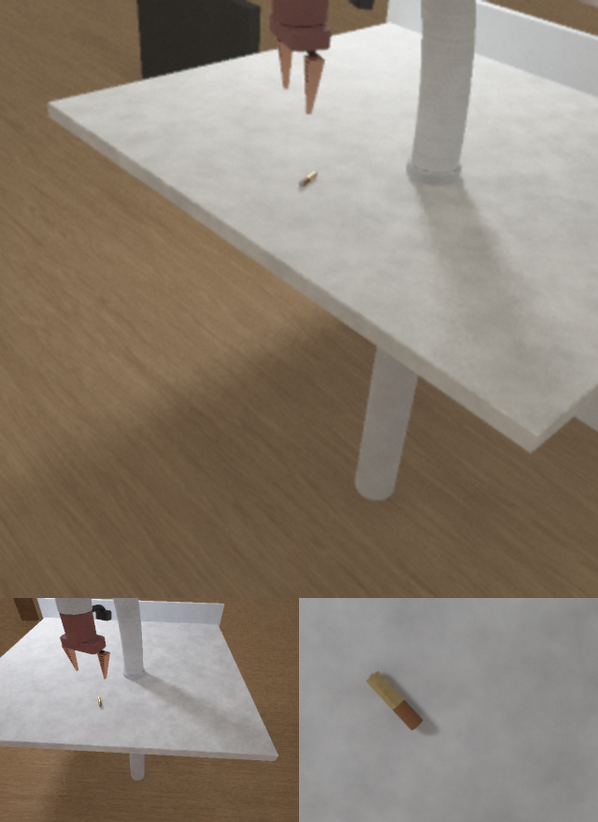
Let me know whether the battery at 394,700 is farther from the camera than 50 cm. (Y/N)
N.

Let me know whether the spot at pixel 572,625 is farther from the camera than 10 cm. (Y/N)
Y.

Let me know whether the spot at pixel 581,758 is farther from the camera than 10 cm. (Y/N)
Y.

Let me know whether the spot at pixel 411,783 is farther from the camera than 40 cm. (Y/N)
N.

Let me know whether the spot at pixel 353,609 is farther from the camera than 50 cm. (Y/N)
N.

